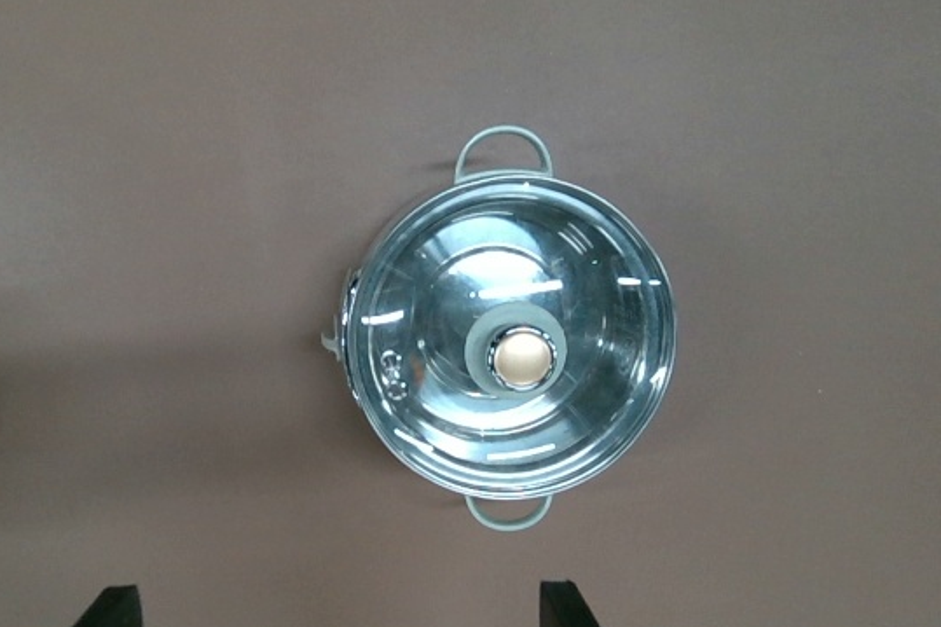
Query: Quick one: is the pot under 15 cm wide?
(A) Yes (B) No
Result: B
Query: What is the distance between the camera and the pot?
(A) 45 cm (B) 92 cm
Result: A
